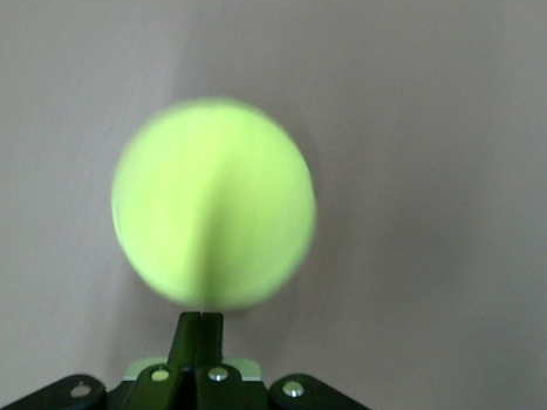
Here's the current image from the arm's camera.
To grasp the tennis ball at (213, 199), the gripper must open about 76 mm.
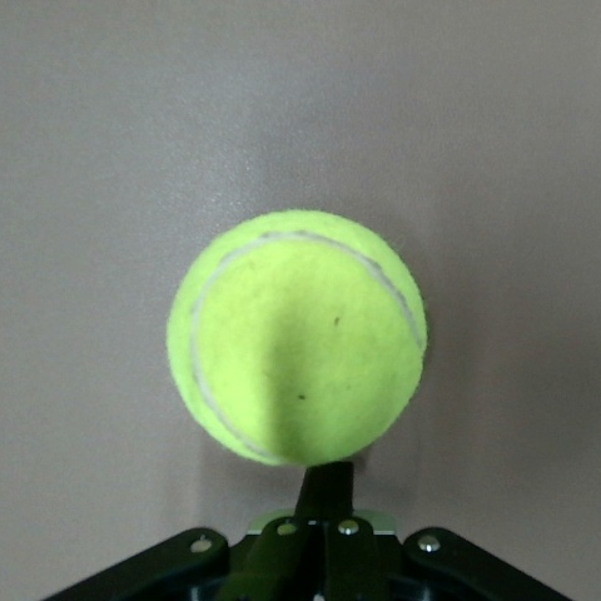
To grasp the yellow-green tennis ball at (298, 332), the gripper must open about 61 mm.
